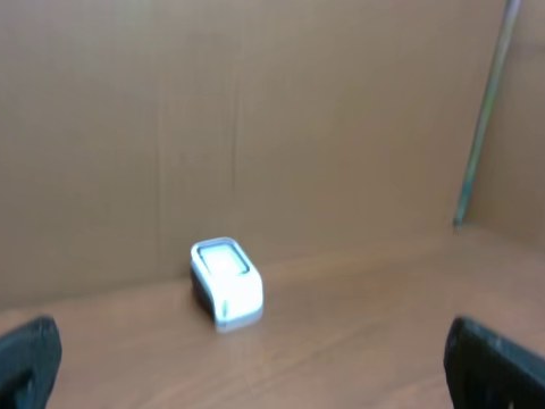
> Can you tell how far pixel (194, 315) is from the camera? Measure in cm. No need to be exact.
59
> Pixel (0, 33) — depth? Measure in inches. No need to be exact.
18
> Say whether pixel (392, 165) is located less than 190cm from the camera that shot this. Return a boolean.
true
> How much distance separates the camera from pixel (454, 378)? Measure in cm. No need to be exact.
9
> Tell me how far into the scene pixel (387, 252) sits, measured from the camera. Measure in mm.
868
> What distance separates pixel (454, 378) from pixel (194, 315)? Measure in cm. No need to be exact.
54
